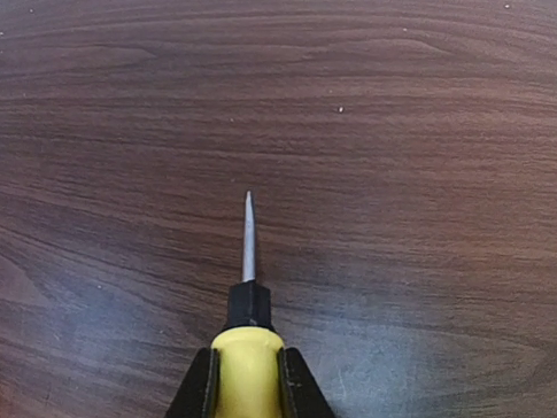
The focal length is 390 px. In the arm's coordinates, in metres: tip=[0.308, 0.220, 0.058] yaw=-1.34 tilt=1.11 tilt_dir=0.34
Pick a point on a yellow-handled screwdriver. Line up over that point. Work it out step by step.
Yellow-handled screwdriver: pixel (248, 385)
Where the gripper would land: (248, 367)
Error right in the image: about 0.003 m
Error up in the image: about -0.007 m
Image right, in the arm's axes = (cos(yaw), sin(yaw)) = (cos(-1.34), sin(-1.34)) = (0.229, -0.973)
Image up, in the arm's axes = (-sin(yaw), cos(yaw)) = (0.973, 0.229)
Move = error right * image right + error up * image up = 0.003 * (0.229, -0.973) + (-0.007) * (0.973, 0.229) = (-0.006, -0.005) m
New position = tip + move = (0.308, 0.220) + (-0.006, -0.005) = (0.302, 0.215) m
Distance to move = sqrt((-0.006)^2 + (-0.005)^2) = 0.008 m
Lined up to begin with (within 0.02 m)? 0.008 < 0.02, so yes
